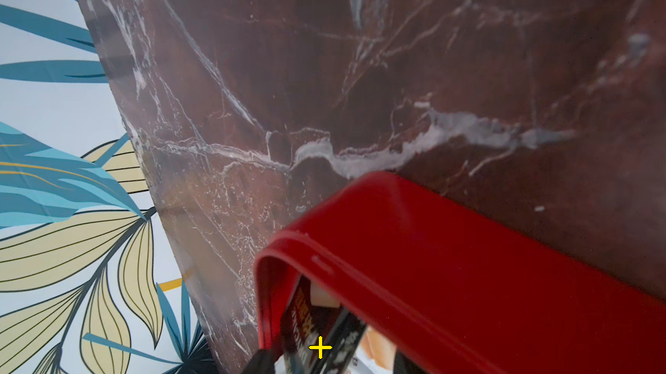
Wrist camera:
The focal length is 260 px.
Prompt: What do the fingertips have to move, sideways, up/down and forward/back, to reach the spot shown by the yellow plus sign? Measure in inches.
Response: Left by 0.2 inches, up by 0.1 inches and forward by 0.1 inches.

